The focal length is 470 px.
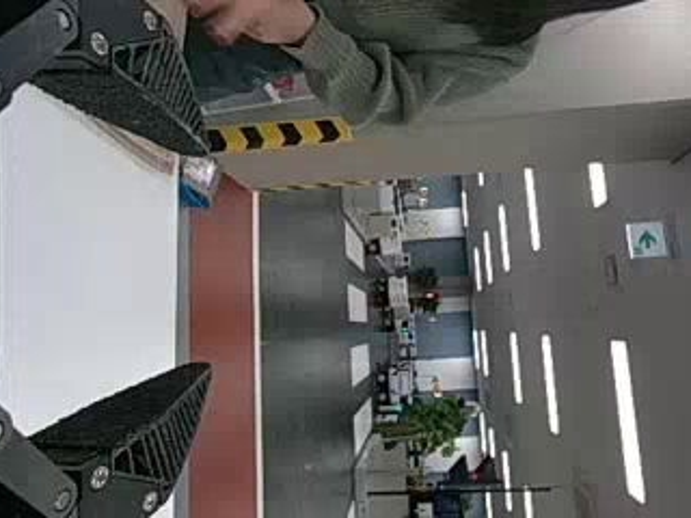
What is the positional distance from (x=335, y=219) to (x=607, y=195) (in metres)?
3.434

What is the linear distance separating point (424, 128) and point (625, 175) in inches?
83.27

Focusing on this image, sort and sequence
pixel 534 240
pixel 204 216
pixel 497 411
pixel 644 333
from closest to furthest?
pixel 204 216 → pixel 644 333 → pixel 534 240 → pixel 497 411

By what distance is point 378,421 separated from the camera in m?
8.729

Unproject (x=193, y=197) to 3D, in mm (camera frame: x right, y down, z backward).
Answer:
(-702, -287, -2253)

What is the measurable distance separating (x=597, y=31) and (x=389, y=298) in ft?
26.268

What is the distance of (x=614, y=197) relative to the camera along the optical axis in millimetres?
3630

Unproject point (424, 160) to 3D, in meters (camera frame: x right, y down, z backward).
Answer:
(0.454, -0.560, -2.645)

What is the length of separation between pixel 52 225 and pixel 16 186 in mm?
43

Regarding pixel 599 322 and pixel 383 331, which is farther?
pixel 383 331

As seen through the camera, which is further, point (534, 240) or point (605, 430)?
point (534, 240)

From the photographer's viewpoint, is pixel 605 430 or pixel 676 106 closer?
pixel 676 106

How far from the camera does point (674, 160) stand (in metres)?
2.688

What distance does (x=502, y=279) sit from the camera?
8589 millimetres

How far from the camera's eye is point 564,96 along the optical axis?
6.801ft

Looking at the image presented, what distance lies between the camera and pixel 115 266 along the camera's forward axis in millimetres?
478

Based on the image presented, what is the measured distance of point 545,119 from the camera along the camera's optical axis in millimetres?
2161

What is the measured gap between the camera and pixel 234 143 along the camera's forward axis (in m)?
2.381

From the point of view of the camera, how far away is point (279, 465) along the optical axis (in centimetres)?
353.5

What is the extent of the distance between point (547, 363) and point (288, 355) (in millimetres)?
3748

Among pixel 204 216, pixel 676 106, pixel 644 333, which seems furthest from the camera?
pixel 644 333

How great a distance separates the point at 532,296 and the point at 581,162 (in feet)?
14.780

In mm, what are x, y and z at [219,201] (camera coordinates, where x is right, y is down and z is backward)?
(-721, -331, -2785)
